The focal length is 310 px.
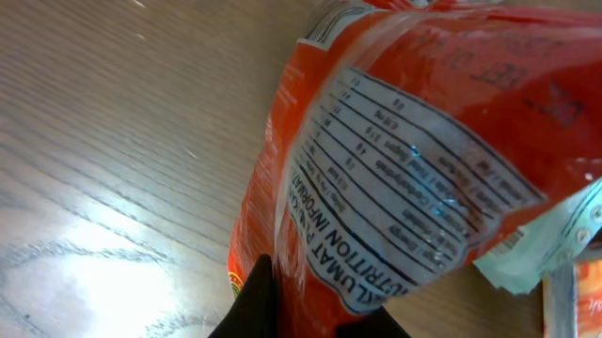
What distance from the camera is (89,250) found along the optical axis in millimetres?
174

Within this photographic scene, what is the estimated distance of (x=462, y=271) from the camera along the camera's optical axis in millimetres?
225

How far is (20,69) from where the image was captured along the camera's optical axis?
0.525 ft

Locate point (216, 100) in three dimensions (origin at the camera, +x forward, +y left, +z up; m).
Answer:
(0.181, 0.048, 0.040)

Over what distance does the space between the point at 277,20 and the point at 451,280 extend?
0.711 ft

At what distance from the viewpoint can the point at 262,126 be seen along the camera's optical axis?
0.615 ft

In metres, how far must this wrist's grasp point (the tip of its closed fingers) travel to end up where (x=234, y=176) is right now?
0.104

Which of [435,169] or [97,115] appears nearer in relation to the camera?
[435,169]

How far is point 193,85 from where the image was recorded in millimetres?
178

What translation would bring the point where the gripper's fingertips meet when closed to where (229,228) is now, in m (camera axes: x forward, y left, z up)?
(0.094, 0.042, -0.003)

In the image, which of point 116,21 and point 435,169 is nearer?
point 435,169

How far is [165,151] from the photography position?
0.583ft

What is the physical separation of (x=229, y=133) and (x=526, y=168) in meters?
0.157

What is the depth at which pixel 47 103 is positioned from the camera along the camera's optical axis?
0.164 m

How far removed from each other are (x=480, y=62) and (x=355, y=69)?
25mm

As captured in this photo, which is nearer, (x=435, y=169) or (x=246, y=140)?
(x=435, y=169)

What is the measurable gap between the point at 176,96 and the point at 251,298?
14.4cm

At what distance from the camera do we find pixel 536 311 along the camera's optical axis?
24.2 cm

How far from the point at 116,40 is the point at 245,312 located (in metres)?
0.172

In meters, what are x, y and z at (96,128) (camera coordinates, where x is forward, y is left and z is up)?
(0.169, 0.113, 0.022)

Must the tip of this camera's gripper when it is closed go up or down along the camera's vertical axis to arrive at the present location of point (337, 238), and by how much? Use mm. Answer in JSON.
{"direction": "up", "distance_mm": 21}

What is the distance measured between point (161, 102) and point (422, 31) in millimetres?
153

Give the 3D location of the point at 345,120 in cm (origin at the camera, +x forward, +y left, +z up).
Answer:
(6.6, -1.0, 1.0)

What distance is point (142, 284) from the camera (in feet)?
0.594

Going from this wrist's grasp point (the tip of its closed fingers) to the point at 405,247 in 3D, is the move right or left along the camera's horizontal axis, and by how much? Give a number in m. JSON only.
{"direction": "right", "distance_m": 0.020}
